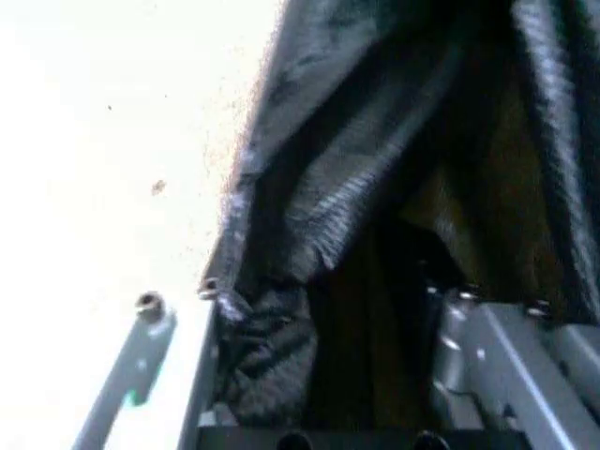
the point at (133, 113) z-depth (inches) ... 13.9
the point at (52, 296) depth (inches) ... 12.9
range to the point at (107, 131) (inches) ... 13.8
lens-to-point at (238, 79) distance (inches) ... 13.8
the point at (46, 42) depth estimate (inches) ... 14.7
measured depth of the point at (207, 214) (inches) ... 13.0
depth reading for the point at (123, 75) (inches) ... 14.2
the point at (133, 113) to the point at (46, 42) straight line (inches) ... 5.5
